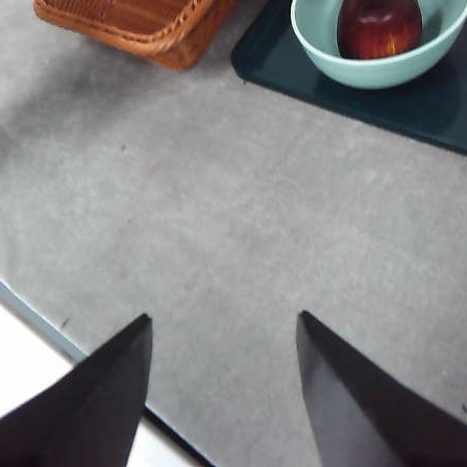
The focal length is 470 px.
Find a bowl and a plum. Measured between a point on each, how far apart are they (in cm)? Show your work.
Bowl: at (381, 72), depth ~ 30.8 cm
Plum: at (379, 16), depth ~ 31.4 cm
Gap across the image ~ 3.9 cm
Depth gap = 31.4 - 30.8 = 0.6 cm
Total distance = sqrt(gap across the image**2 + depth gap**2) = sqrt(3.9**2 + 0.6**2) = 3.9 cm
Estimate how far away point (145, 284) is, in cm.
35.4
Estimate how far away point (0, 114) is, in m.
0.496
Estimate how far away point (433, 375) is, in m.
0.269
